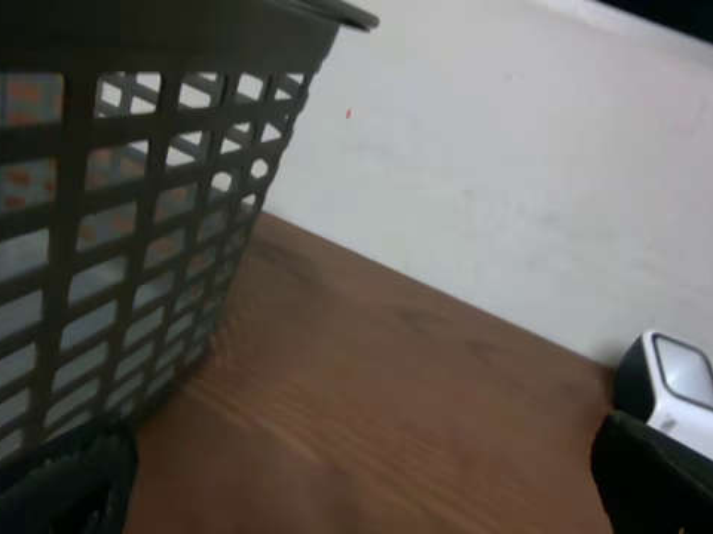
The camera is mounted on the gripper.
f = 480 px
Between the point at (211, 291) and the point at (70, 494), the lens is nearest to the point at (70, 494).
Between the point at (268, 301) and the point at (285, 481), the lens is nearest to the point at (285, 481).
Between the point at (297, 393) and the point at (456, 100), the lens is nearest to the point at (297, 393).
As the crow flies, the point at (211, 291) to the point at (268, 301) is 8.0 in.
